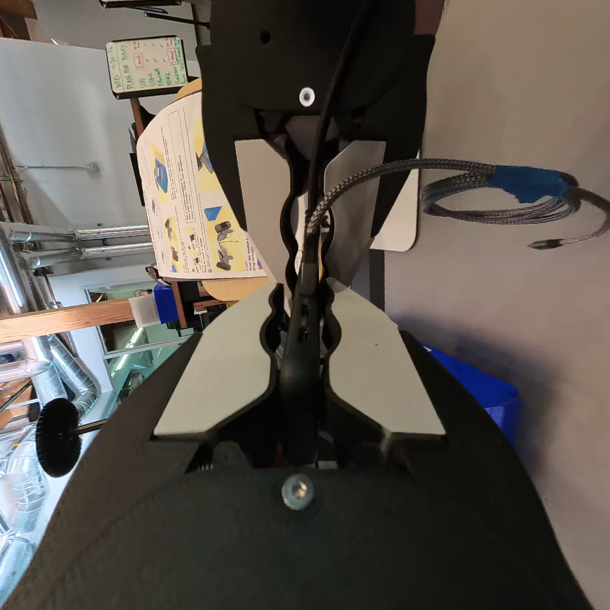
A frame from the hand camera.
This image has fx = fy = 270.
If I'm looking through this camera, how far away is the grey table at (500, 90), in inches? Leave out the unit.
11.2
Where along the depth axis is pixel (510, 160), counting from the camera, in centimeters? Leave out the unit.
28.7
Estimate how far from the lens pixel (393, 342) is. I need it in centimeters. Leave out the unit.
8.9
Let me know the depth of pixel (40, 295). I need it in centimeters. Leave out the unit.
246.8
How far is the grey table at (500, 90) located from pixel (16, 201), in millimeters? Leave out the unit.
4902
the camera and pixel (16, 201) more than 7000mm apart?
no
